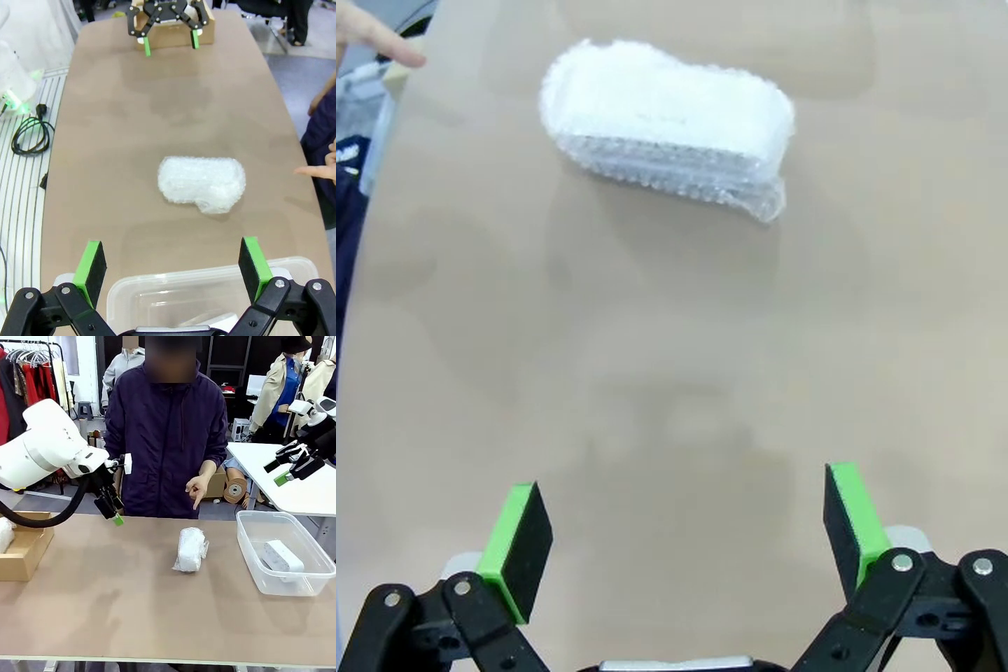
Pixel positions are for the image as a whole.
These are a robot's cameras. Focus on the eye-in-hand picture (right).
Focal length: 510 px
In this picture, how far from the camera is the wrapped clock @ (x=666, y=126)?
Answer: Approx. 0.275 m.
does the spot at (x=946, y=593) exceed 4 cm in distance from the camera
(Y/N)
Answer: Y.
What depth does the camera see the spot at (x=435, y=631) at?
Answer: Approx. 0.087 m.
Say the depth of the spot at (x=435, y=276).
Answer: Approx. 0.354 m.
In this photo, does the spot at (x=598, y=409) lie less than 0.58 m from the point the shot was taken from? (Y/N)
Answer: Y.
